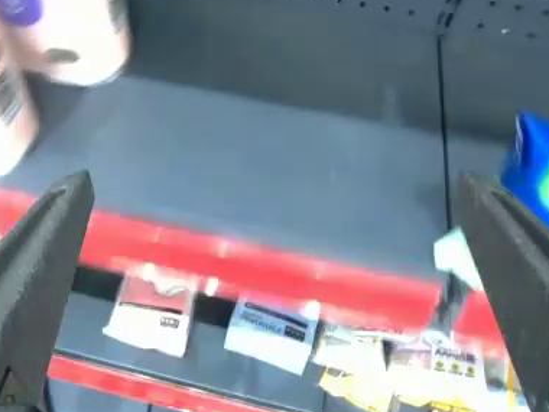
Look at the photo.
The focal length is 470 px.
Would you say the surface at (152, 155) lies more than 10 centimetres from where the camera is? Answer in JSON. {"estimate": true}
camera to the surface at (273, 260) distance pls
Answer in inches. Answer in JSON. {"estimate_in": 12.3}
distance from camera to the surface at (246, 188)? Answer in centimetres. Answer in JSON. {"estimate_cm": 34.3}
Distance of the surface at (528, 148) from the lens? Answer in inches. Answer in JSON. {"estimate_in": 10.3}
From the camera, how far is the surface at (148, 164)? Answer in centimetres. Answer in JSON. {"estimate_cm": 34.5}
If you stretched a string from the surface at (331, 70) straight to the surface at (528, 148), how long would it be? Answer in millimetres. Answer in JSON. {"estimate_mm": 218}
